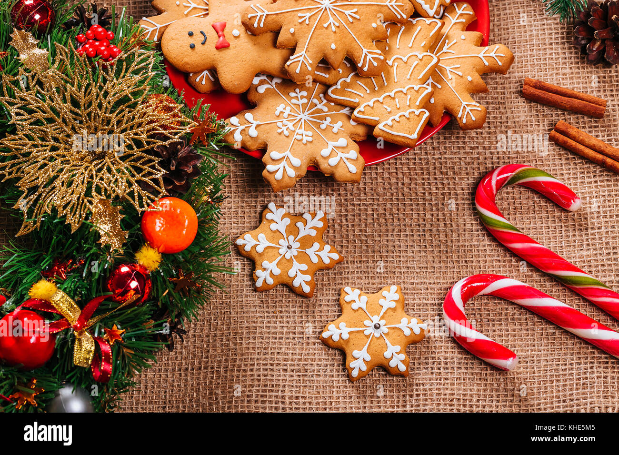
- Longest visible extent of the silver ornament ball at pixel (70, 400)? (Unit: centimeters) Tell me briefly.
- It's about 2.7 centimetres long.
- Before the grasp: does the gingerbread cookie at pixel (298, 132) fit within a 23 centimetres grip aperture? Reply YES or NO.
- YES
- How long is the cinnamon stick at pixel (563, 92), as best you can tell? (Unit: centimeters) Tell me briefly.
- Best guess, 7.1 centimetres.
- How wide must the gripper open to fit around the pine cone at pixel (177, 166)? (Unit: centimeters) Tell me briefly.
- It's about 3.6 centimetres across.
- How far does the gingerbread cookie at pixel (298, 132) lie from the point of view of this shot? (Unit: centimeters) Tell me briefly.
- Approximately 50.5 centimetres.
